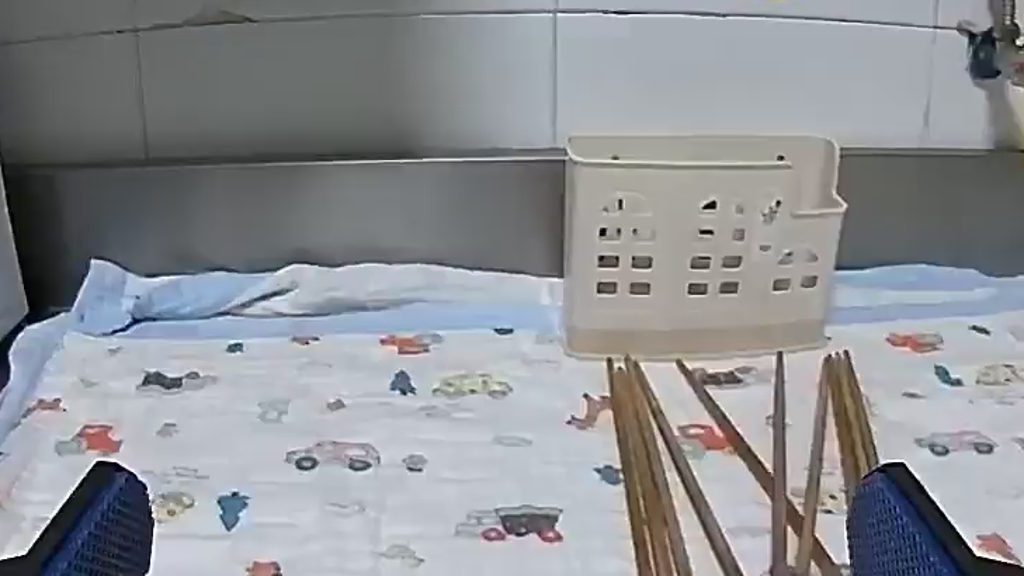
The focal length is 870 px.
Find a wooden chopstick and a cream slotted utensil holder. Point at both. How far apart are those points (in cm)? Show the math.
Wooden chopstick: at (712, 531), depth ≈ 41.1 cm
Cream slotted utensil holder: at (704, 246), depth ≈ 56.0 cm
Difference in the image plane ≈ 14.4 cm
Depth difference = 56.0 − 41.1 = 14.9 cm
Straight-line distance = √(difference in the image plane² + depth difference²) = √(14.4² + 14.9²) = 20.7 cm
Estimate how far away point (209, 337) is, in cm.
61.2
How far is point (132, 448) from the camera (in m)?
0.476
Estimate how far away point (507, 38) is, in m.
0.652
